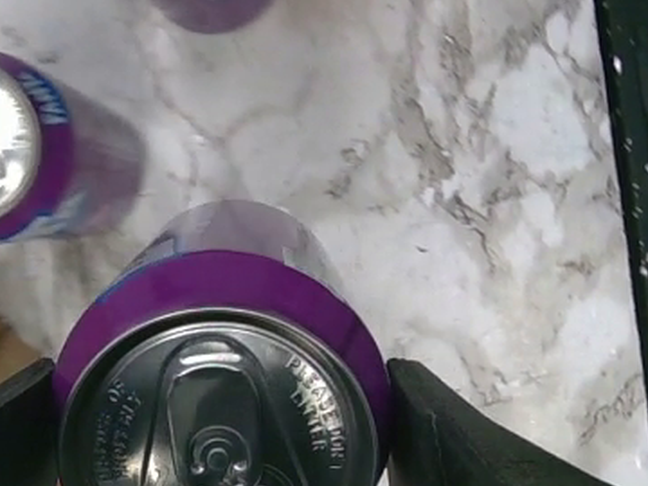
Between the spot at x=249, y=110 and the spot at x=98, y=380, the one lying at greater depth is the spot at x=249, y=110.
The purple soda can at x=218, y=452 sits 4 in from the camera.
The additional distance from the camera to the spot at x=540, y=305, beyond the spot at x=479, y=459, is 9 in.
The spot at x=587, y=157 is at a depth of 13 in.
The distance from the spot at x=587, y=157 to the spot at x=479, y=459 is 11 in.
From where the picture was taken, the spot at x=479, y=220 is about 13 in away.
The distance from the spot at x=540, y=305 to the purple soda can at x=218, y=452 is 10 in.
The spot at x=582, y=463 is at a depth of 13 in.
